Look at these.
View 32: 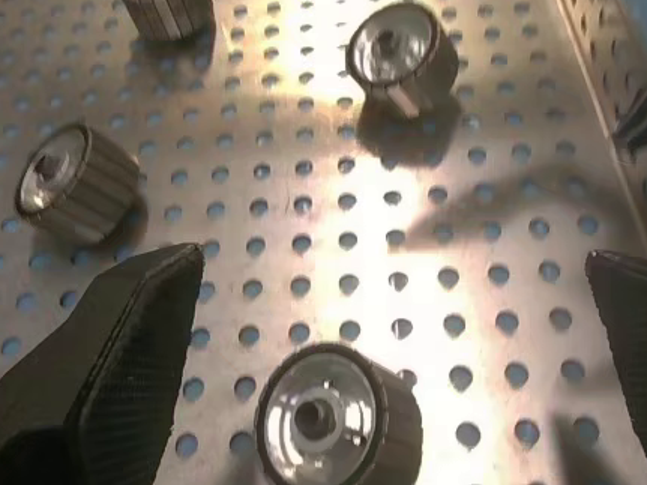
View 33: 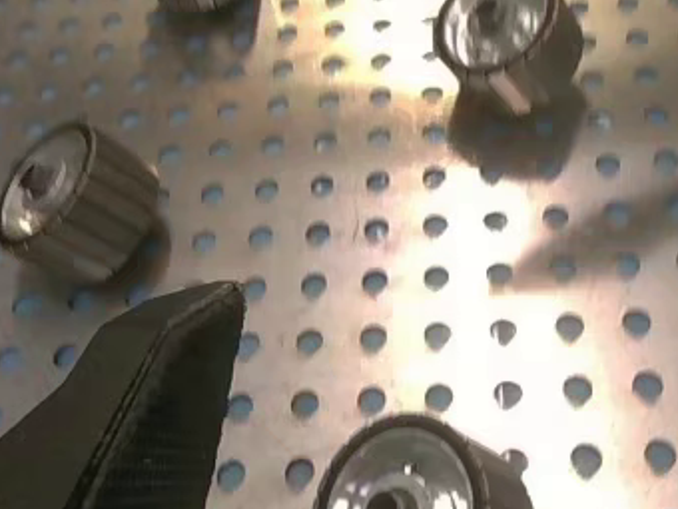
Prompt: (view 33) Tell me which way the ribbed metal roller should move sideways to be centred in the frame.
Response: Right

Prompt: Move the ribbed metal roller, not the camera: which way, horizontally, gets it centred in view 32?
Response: Right

